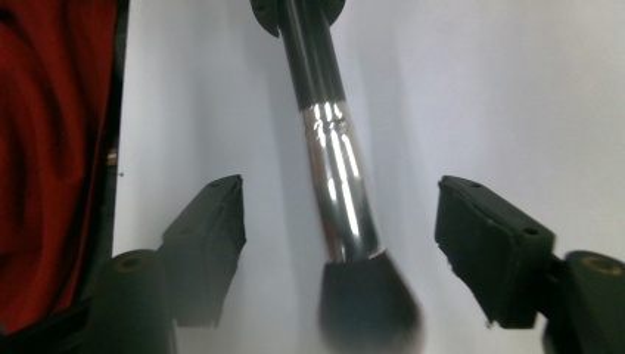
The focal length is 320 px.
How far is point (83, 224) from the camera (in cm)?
21.9
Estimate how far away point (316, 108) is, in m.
0.105
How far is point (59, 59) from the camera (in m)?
0.225
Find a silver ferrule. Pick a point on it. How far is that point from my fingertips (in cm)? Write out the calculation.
Where the fingertips would meet: pixel (337, 195), depth ≈ 11.2 cm
Silver ferrule: pixel (353, 242), depth ≈ 8.7 cm
Forward = object depth − fingertip depth = 8.7 − 11.2 = -2.5 cm
Right of the fingertips ≈ 0.2 cm
Down from the fingertips ≈ 1.1 cm
Total distance = √(forward² + right² + down²) = √((-2.5)² + 0.2² + 1.1²) = 2.7 cm
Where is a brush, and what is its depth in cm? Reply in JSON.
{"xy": [367, 307], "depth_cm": 8.3}
